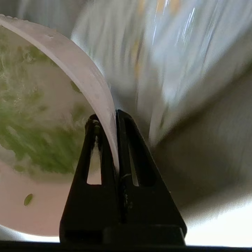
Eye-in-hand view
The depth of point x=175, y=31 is 14 inches.
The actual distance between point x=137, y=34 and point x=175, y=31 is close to 2 inches.
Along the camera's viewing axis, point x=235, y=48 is 14 inches out.
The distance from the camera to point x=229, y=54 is 14 inches.
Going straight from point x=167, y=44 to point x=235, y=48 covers 4 inches.
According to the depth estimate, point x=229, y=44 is 14 inches from the camera.
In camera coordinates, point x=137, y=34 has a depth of 14 inches.
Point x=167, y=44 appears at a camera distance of 14 inches.
